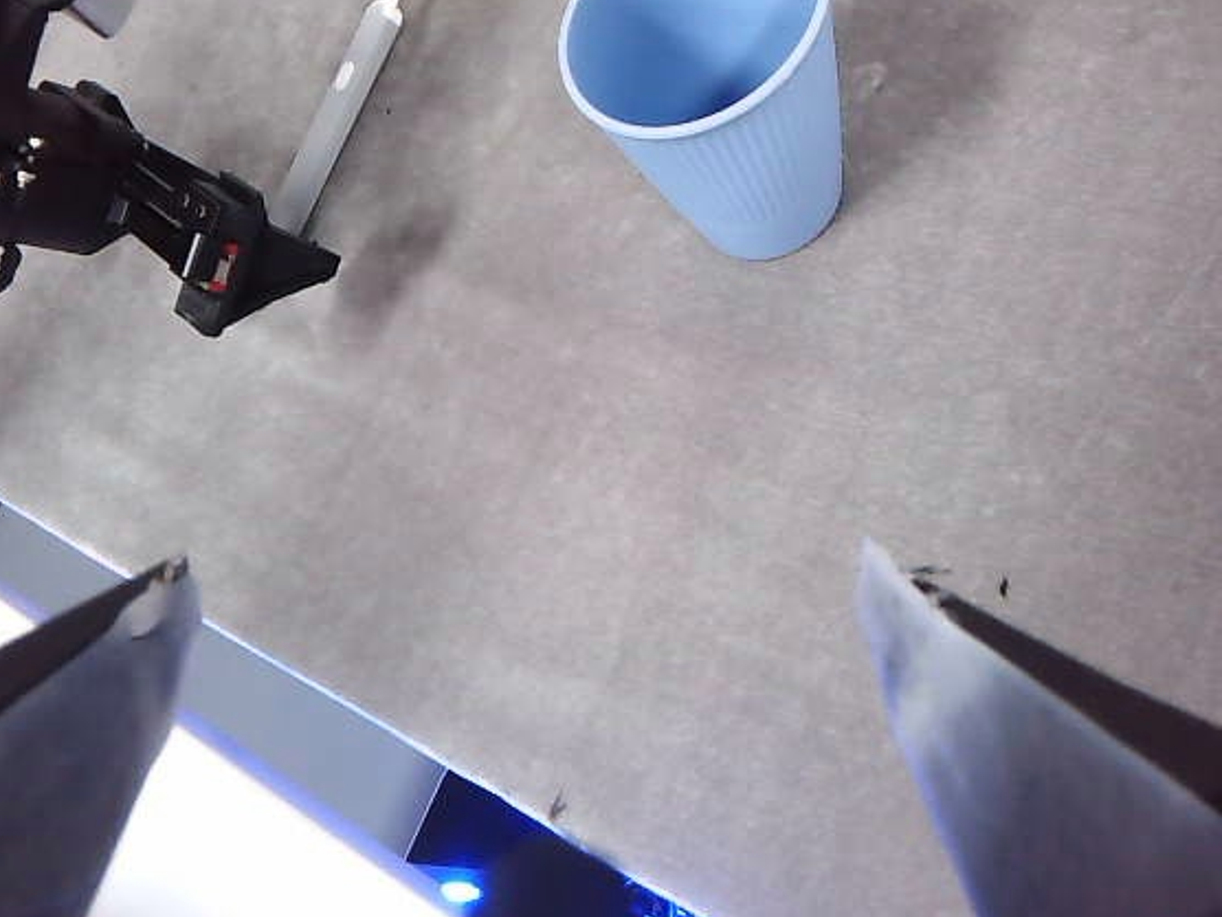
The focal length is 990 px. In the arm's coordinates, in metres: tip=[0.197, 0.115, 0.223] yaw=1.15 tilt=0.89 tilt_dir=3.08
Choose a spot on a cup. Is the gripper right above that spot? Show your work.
Cup: at (697, 49)
Spot straight below the gripper: (798, 751)
Offset right in the picture ~ -0.001 m
Offset up in the picture ~ 0.231 m
Picture right, in the arm's axes = (cos(yaw), sin(yaw)) = (cos(1.15), sin(1.15)) = (0.408, 0.913)
Picture up, in the arm's axes = (-sin(yaw), cos(yaw)) = (-0.913, 0.408)
Move = offset right * picture right + offset up * picture up = -0.001 * (0.408, 0.913) + 0.231 * (-0.913, 0.408) = (-0.211, 0.093) m
Target = tip + move = (0.197, 0.115) + (-0.211, 0.093) = (-0.014, 0.208) m
Length of the move = sqrt((-0.211)**2 + 0.093**2) = 0.231 m
Lined up (within 0.02 m)? 0.231 >= 0.02, so no
